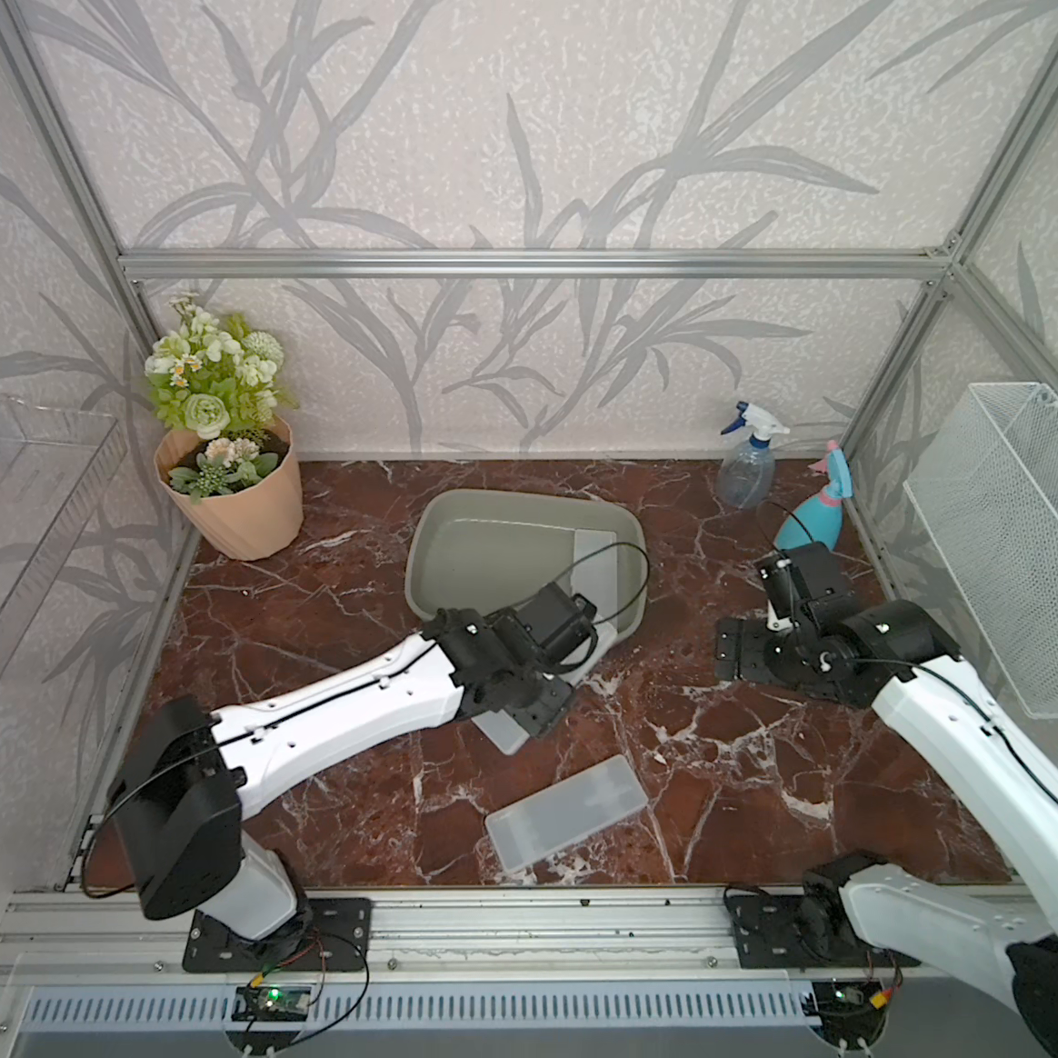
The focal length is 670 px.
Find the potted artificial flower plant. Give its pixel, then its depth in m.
(234, 466), 0.958 m
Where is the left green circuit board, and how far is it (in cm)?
(250, 1003), 71.3 cm
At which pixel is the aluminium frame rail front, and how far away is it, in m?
(420, 940), 0.758 m
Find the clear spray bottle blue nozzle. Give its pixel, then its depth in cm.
(746, 474), 116.7 cm
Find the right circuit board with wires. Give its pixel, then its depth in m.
(853, 1013), 0.725 m
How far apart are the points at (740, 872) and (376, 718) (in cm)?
56.4
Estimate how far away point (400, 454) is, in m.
1.272
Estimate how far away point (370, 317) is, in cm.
105.0
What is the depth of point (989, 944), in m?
0.485
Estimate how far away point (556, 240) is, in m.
0.964
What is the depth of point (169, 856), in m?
0.416
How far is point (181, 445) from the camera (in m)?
1.033
